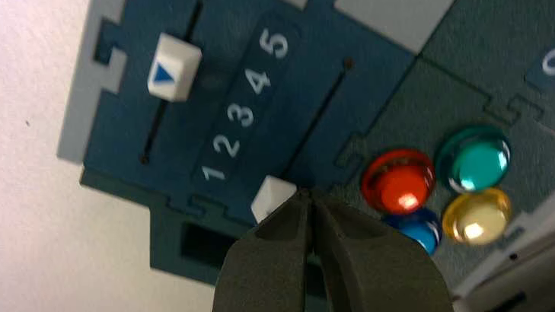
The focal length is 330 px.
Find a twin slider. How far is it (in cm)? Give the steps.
Pixel: (173, 66)
Endpoints: (163, 99), (182, 40)
Apparent span = sqrt((182 - 163)^2 + (99 - 40)^2) = 62 px
Real span ≈ 2.1 cm
Depth = focal length * real span / apparent span = 330 * 2.1 / 62 = 11.2 cm
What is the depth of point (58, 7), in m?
0.185
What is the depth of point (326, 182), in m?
0.146
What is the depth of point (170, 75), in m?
0.105
